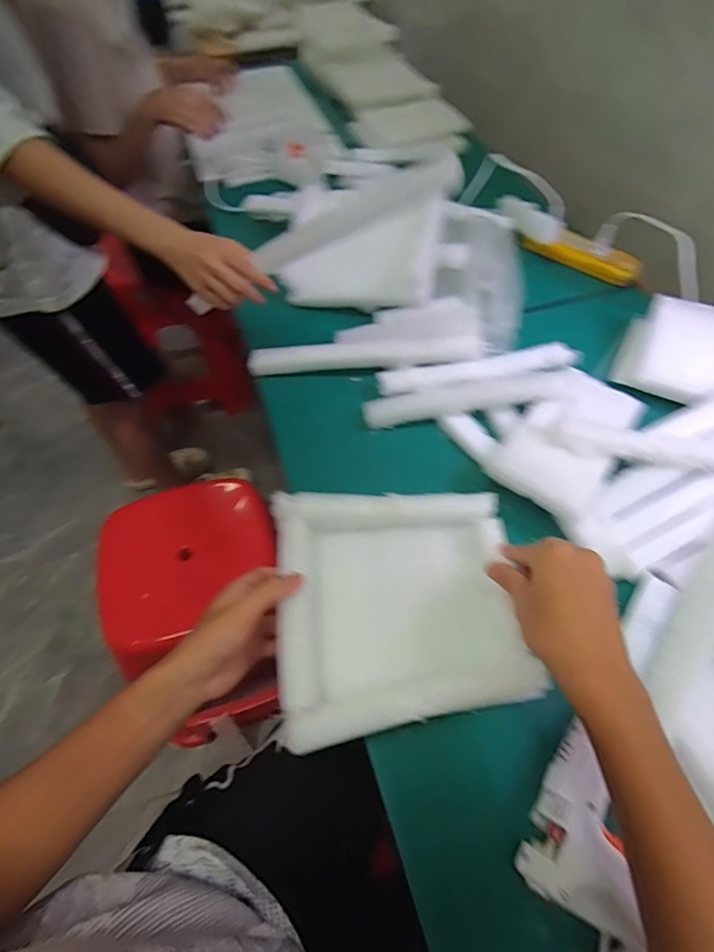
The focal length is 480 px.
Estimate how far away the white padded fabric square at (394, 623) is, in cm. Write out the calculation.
Edge pixels: (278, 678), (550, 678)
True size ~ 23.3 cm
Apparent size = 550 - 278 = 272 px
Depth = focal length * true size / apparent size = 480 * 23.3 / 272 = 41.1 cm
